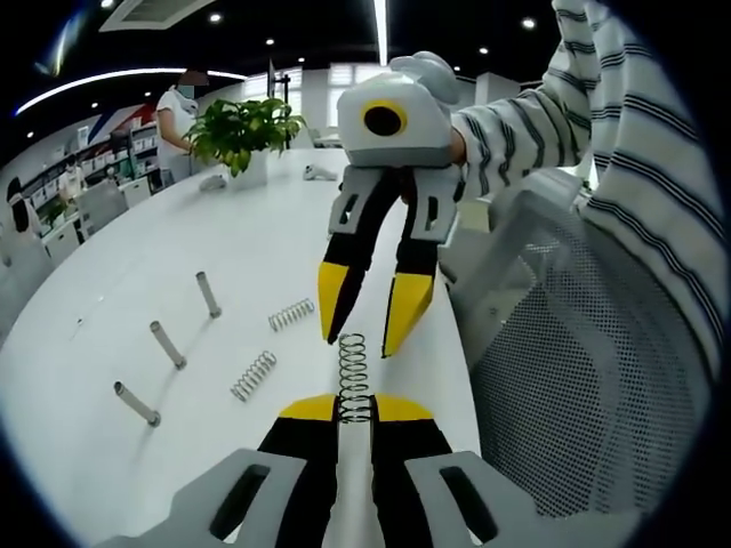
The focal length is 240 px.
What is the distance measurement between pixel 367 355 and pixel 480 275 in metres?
0.169

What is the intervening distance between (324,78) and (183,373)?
5.920 m

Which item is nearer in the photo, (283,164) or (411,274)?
(411,274)

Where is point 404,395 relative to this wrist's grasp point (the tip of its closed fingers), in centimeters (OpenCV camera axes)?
(3.5, 3.6, 7.4)

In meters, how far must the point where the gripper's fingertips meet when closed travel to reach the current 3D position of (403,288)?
0.063

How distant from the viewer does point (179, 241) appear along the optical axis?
1.318 ft

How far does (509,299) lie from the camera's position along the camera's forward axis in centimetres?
23.7

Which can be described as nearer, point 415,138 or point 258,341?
point 415,138

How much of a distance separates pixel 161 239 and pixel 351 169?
0.517 meters

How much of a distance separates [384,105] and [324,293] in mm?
120

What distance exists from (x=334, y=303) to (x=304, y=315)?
5.08 inches

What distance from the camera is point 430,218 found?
0.472 ft

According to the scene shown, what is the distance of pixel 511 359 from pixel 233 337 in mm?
292

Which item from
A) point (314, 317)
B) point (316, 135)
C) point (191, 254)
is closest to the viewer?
point (314, 317)

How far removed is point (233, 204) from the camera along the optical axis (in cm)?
56.6

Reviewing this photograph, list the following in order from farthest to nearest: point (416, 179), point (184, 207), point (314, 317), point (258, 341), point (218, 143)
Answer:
1. point (184, 207)
2. point (218, 143)
3. point (314, 317)
4. point (258, 341)
5. point (416, 179)

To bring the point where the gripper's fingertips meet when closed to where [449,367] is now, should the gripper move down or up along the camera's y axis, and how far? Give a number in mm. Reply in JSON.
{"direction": "down", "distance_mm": 21}

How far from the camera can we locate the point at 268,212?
0.511 meters

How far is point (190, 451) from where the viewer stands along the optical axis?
12.4 cm

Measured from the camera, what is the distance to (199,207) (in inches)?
22.77

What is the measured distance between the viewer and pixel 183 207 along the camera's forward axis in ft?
1.945

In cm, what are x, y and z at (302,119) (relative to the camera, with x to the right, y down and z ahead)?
(-19.5, -56.0, 66.2)

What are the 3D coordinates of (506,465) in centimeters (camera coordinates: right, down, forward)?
(13.3, 16.4, 14.2)

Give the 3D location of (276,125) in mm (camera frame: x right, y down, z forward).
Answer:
(-261, -504, 609)

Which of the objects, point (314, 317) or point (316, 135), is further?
point (316, 135)

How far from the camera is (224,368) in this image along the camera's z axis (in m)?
0.197

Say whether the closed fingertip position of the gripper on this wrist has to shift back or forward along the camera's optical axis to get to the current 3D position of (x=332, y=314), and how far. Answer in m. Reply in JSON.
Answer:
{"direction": "forward", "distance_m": 0.025}
